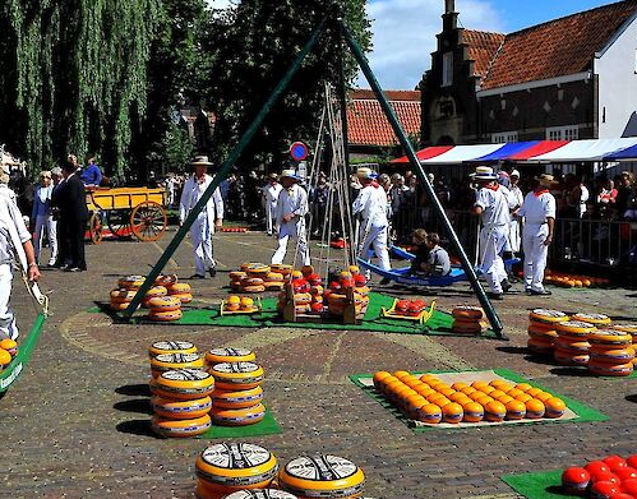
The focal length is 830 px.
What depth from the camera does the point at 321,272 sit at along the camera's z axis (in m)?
17.2

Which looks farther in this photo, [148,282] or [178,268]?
[178,268]

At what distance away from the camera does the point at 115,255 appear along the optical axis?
20944 millimetres

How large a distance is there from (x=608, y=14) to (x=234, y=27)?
1779 cm

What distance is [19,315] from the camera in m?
12.1

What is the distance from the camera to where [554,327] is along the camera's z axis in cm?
994

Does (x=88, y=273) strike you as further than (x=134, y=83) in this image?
No

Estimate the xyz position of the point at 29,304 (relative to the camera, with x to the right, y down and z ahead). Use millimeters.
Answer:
(-4680, 889, 13290)

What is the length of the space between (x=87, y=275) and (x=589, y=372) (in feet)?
36.5

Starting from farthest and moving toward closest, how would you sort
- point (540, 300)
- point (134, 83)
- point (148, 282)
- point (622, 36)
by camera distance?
point (622, 36) → point (134, 83) → point (540, 300) → point (148, 282)

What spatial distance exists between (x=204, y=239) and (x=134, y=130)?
2453 centimetres

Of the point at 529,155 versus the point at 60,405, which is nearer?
the point at 60,405

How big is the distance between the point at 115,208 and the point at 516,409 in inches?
739

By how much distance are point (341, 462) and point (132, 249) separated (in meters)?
18.5

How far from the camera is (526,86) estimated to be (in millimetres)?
41042

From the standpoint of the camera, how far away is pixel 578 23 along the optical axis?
136ft

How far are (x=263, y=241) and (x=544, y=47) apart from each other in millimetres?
22438

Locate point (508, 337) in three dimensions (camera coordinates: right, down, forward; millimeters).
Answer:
(2532, 1179, 11255)

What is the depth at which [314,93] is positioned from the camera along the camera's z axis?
35.5 meters

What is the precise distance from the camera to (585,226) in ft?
61.7

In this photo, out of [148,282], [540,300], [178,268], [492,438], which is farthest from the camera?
[178,268]

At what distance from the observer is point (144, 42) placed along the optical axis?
2591 cm

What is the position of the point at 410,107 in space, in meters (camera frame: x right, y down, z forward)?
(6.91, -10.68, 63.89)
